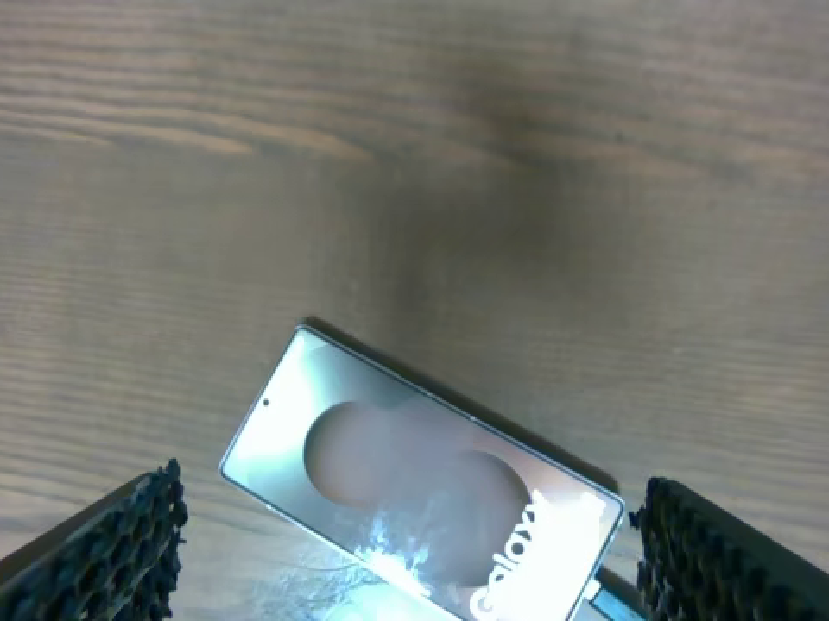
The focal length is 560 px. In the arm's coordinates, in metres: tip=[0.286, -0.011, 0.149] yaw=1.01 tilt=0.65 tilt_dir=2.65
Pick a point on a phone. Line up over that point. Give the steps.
Phone: pixel (470, 511)
Going straight down, the gripper lands at: (437, 454)
Gap right in the image ≈ 0.014 m
Gap up in the image ≈ -0.024 m
Image right, in the arm's axes = (cos(yaw), sin(yaw)) = (cos(1.01), sin(1.01)) = (0.532, 0.847)
Image up, in the arm's axes = (-sin(yaw), cos(yaw)) = (-0.847, 0.532)
Move = gap right × image right + gap up × image up = 0.014 × (0.532, 0.847) + (-0.024) × (-0.847, 0.532) = (0.028, -0.001) m
Target = tip + move = (0.286, -0.011) + (0.028, -0.001) = (0.314, -0.012) m
Distance to move = √(0.028² + (-0.001)²) = 0.028 m
Already lined up (within 0.02 m)? 0.028 ≥ 0.02, so no
